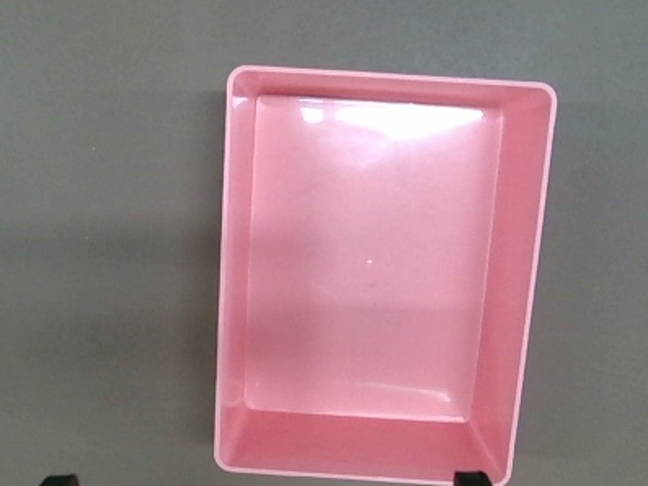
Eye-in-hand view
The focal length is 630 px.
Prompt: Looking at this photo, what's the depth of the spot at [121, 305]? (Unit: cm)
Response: 59.0 cm

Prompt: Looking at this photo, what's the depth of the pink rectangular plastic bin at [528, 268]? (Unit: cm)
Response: 48.9 cm

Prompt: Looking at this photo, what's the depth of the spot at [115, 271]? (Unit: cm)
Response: 58.5 cm

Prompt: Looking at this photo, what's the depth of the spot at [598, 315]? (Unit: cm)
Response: 58.8 cm

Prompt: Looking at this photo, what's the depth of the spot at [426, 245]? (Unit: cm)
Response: 57.7 cm

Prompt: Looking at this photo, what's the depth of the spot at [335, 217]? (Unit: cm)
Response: 57.4 cm

